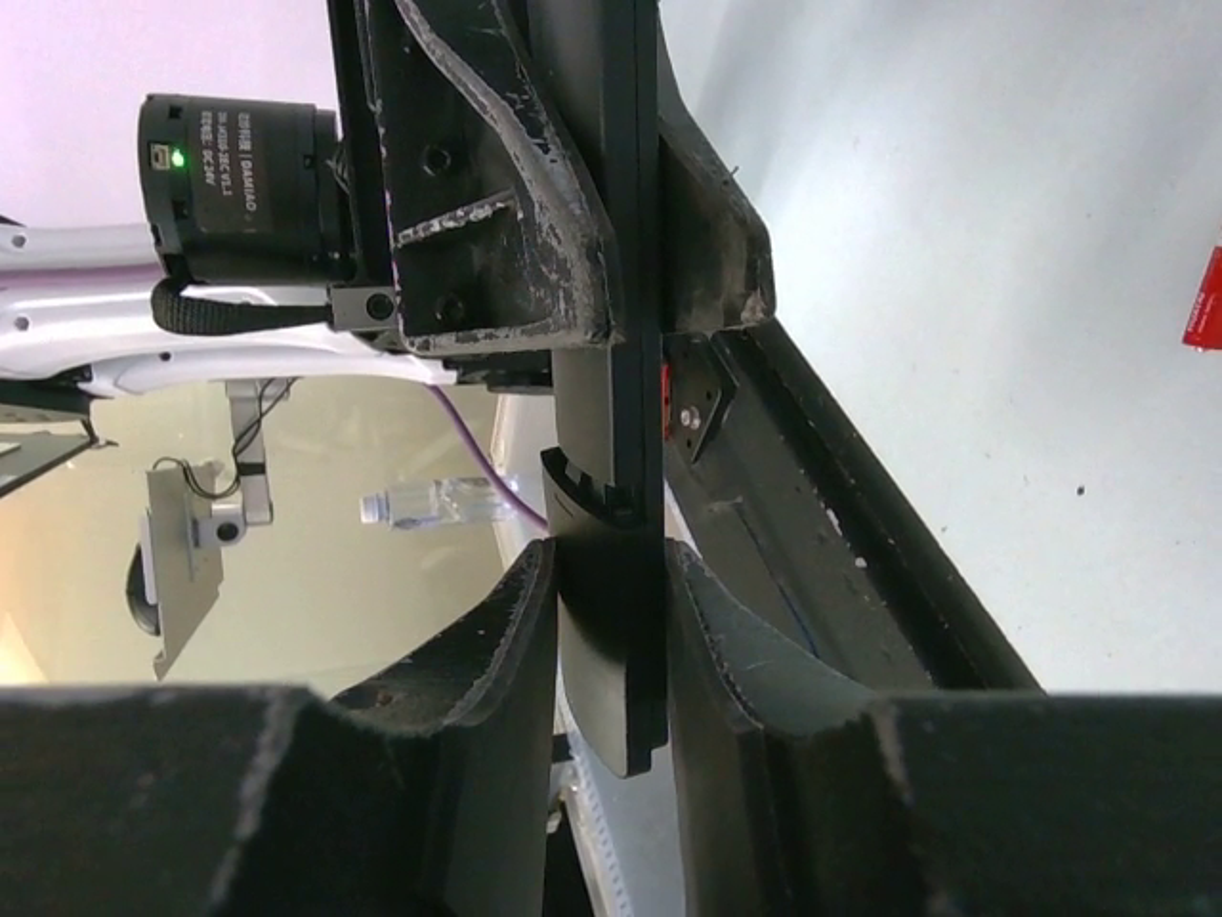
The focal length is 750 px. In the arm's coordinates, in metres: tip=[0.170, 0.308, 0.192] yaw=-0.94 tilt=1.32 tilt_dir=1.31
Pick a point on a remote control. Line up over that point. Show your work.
Remote control: at (615, 478)
Where the gripper would land: (1177, 510)
Offset right in the image ≈ 0.028 m (measured in the arm's xy plane; from this camera angle, the point appears left of the landing spot)
Offset up in the image ≈ 0.016 m
Image right, in the arm's axes = (cos(yaw), sin(yaw)) = (cos(-0.94), sin(-0.94)) = (0.590, -0.808)
Image up, in the arm's axes = (-sin(yaw), cos(yaw)) = (0.808, 0.590)
Move = offset right × image right + offset up × image up = 0.028 × (0.590, -0.808) + 0.016 × (0.808, 0.590) = (0.029, -0.013) m
New position = tip + move = (0.170, 0.308) + (0.029, -0.013) = (0.199, 0.295) m
Length of the move = √(0.029² + (-0.013)²) = 0.032 m
Lined up already (within 0.02 m)? 0.032 ≥ 0.02, so no
